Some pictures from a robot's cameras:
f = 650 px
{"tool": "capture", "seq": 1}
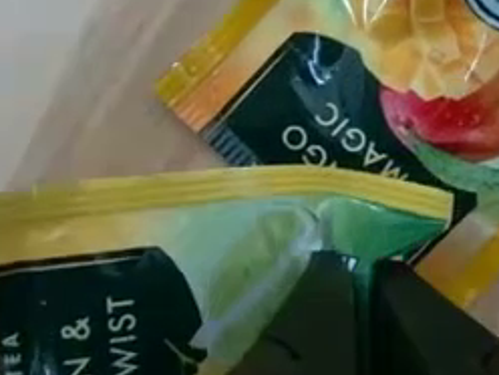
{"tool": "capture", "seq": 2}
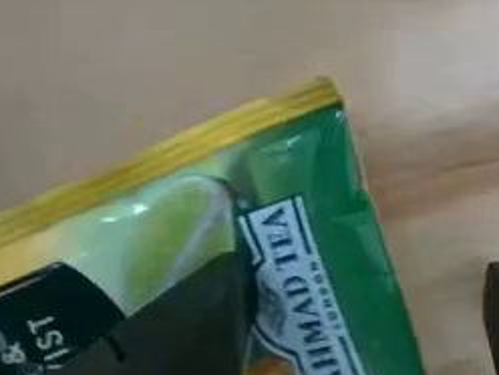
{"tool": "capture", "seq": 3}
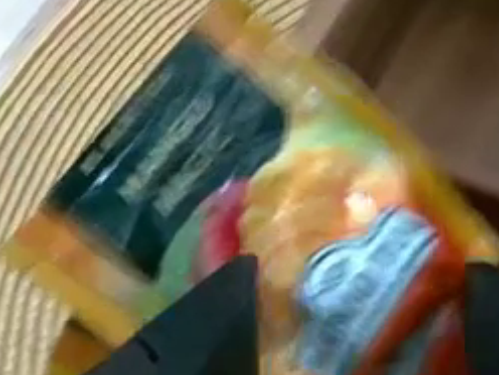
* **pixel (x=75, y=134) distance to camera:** 22.2 cm.
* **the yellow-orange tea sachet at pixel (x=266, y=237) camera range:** 11.8 cm.
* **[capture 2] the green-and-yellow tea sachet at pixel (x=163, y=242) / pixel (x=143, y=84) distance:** 2.2 cm.
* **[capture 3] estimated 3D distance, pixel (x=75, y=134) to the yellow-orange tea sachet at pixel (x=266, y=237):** 12.3 cm.
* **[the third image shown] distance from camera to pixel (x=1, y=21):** 26.3 cm.
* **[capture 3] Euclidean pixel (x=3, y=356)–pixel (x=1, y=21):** 13.5 cm.
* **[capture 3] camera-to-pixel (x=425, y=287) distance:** 11.0 cm.
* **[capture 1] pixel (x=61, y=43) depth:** 10.4 cm.
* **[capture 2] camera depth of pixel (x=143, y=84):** 9.2 cm.
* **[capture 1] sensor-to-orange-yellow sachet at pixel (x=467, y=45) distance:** 10.0 cm.
